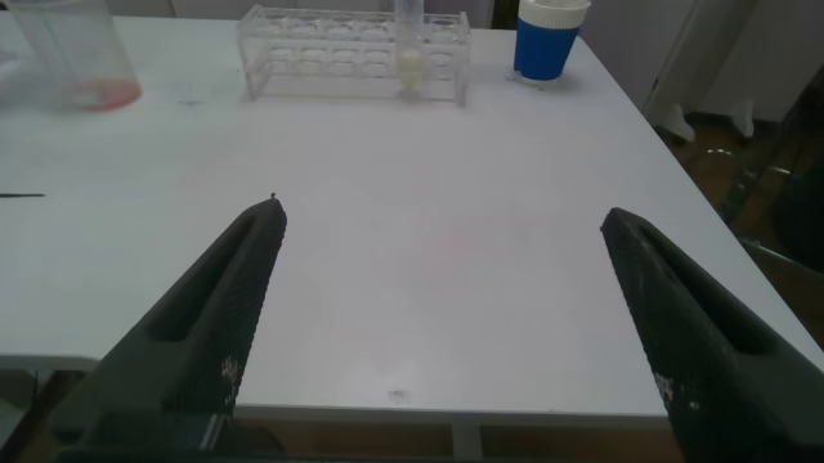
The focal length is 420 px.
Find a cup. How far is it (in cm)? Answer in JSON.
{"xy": [550, 18], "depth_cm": 44.6}
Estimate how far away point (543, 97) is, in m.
0.483
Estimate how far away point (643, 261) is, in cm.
9.9
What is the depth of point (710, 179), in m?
1.532
